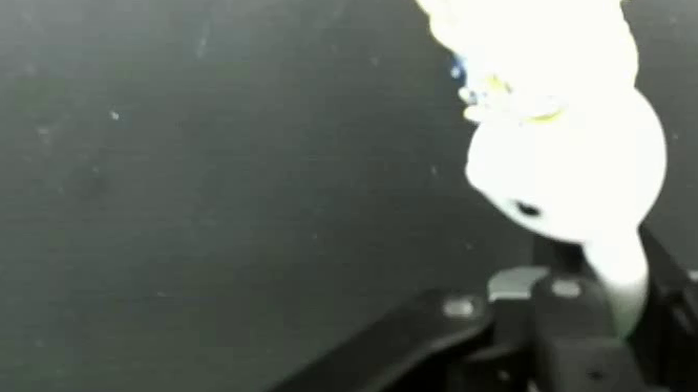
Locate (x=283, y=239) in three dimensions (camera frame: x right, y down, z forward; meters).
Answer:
(-0.016, 0.011, 0.203)

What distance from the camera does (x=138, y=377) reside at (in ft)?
0.724

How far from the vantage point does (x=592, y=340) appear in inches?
4.08

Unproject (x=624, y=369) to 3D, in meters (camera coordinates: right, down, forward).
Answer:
(0.035, 0.022, 0.095)

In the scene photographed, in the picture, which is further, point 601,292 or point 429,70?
point 429,70

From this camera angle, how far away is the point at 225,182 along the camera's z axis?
0.200 metres

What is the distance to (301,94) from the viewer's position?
0.191m

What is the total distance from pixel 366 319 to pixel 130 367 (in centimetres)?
6.6

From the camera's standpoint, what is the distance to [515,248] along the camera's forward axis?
19.6 centimetres

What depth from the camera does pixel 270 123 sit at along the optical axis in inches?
7.63

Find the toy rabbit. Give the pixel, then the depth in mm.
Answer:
(551, 24), 122 mm

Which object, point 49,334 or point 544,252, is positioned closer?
point 544,252

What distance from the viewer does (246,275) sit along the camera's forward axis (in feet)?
0.680

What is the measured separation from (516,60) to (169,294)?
12.4 cm

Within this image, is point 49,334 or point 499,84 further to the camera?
point 49,334

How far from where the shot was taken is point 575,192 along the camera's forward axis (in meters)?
0.131

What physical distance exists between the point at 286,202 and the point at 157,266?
38mm

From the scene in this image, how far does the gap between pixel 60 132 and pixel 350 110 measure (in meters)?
0.072
